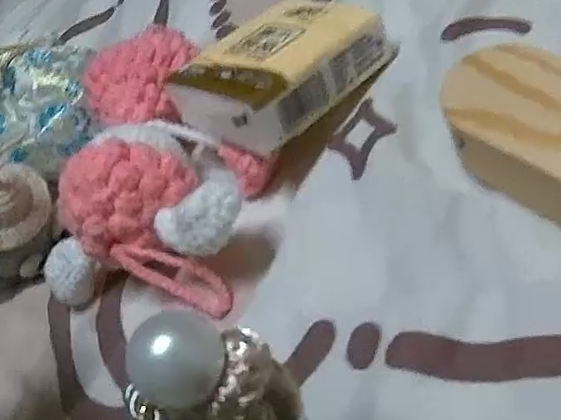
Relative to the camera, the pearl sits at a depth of 10 cm.
